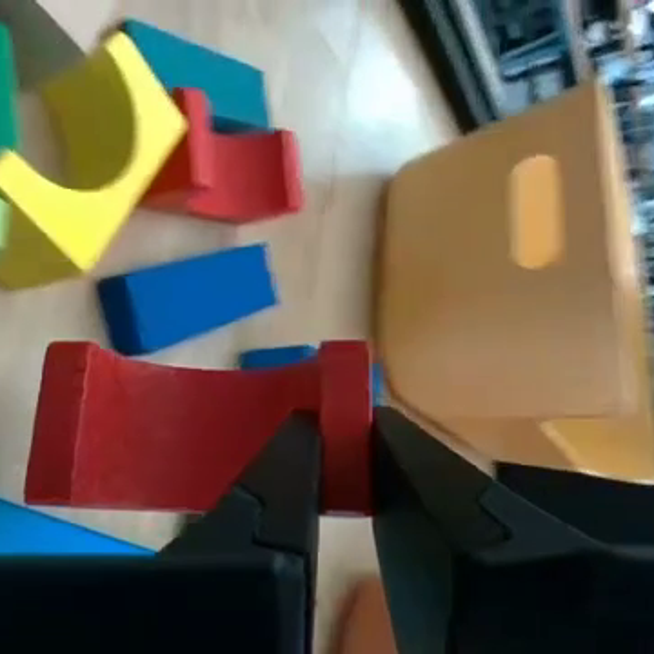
[request] Would getting the blue block at (171, 300) to the red arch block at (151, 429) involve moving it closer to the camera or farther from the camera?
A) farther
B) closer
[reply] B)
[request] Looking at the gripper camera image, is the blue block at (171, 300) narrower than 0.04 m?
A) Yes
B) No
[reply] A)
[request] Where is the yellow arch at (118, 118) vertically in the frame compared to the red arch block at (151, 429), up or down?
A) down
B) up
[reply] B)
[request] Camera stays still; the blue block at (171, 300) moves. Right or left to be horizontally centred?
A) right
B) left
[reply] A)
[request] To head to the blue block at (171, 300), should the yellow arch at (118, 118) move down or up in the image?
A) down
B) up
[reply] A)
[request] Horizontally speaking, does the yellow arch at (118, 118) need to move left or right to be in the middle of the image?
A) right
B) left
[reply] A)
